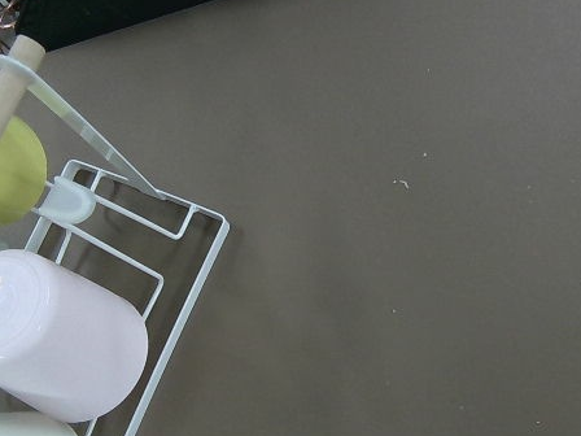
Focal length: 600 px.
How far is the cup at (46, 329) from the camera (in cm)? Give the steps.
True span ~ 6.3 cm
Edge pixels: (11, 393), (77, 274)
Apparent span = sqrt((77 - 11)**2 + (393 - 274)**2) = 136 px
Depth = focal length * true span / apparent span = 600 * 6.3 / 136 = 27.8 cm
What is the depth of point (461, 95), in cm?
43.9
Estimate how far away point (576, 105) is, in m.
0.43
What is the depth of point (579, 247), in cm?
40.5
